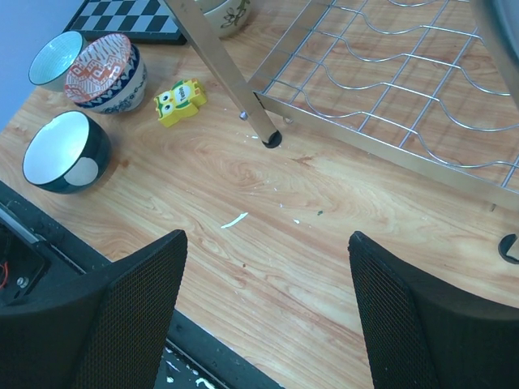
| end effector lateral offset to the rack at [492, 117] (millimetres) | 206 right |
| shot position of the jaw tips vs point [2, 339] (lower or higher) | higher |
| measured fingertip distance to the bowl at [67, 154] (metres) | 0.415 |
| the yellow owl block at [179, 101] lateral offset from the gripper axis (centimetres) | 13.1 left |
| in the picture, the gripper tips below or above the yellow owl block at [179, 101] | below |
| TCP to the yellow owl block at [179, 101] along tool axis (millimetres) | 315 |
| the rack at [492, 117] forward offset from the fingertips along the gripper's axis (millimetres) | 186 |
